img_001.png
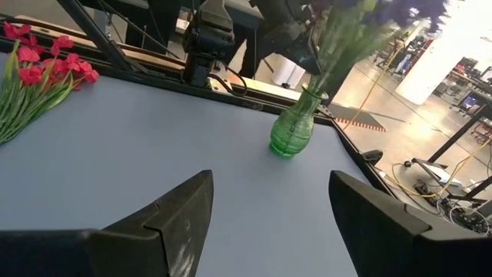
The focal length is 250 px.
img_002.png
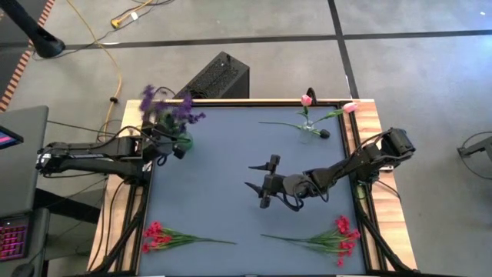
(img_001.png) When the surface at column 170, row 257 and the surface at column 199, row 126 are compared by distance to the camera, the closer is the surface at column 170, row 257.
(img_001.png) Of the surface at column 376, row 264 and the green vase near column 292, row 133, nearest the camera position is the surface at column 376, row 264.
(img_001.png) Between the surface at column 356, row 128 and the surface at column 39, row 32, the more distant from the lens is the surface at column 356, row 128.
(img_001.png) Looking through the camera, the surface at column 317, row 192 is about 0.426 m away.
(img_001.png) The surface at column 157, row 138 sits 0.380 m from the camera.
